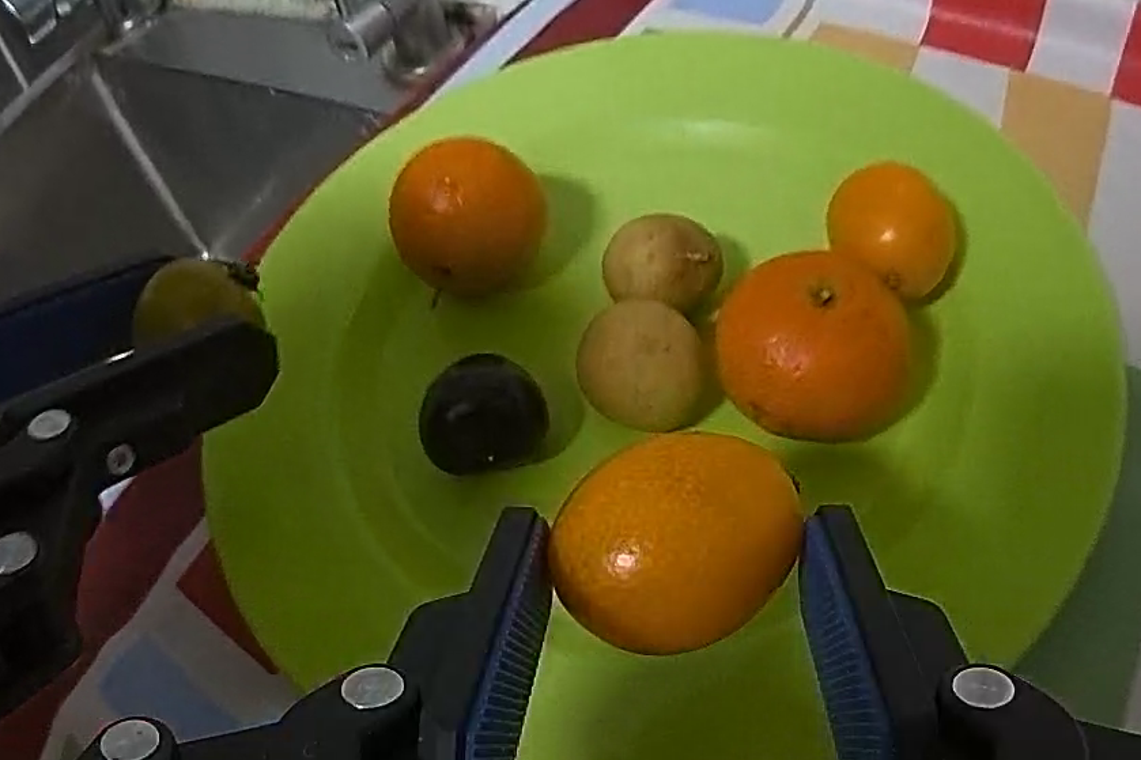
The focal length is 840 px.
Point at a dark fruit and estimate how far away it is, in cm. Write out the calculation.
Location: (484, 415)
Edges: (419, 428), (544, 397)
Span in the image = √((544 − 419)² + (428 − 397)²) = 129 px
Real span ≈ 2.8 cm
Depth = focal length × real span ÷ span in the image = 840 × 2.8 ÷ 129 = 18.2 cm
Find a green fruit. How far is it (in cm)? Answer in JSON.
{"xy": [189, 292], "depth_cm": 14.5}
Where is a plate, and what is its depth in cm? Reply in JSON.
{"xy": [983, 495], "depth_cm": 15.8}
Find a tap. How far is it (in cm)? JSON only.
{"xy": [401, 10], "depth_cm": 30.4}
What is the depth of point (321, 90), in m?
0.338
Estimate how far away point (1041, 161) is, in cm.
23.4
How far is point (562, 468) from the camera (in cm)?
18.3
